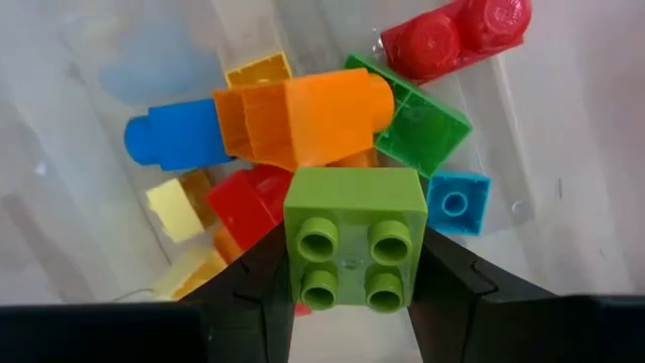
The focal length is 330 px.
[request] I'd like the distance from the camera to the light green brick at x=355, y=207. Round it. Answer in a sentence.
[reply] In camera coordinates, the light green brick at x=355, y=207 has a depth of 3 inches.
[request] Determine whether the light green brick at x=355, y=207 is narrower than 0.82 inches.
[reply] no
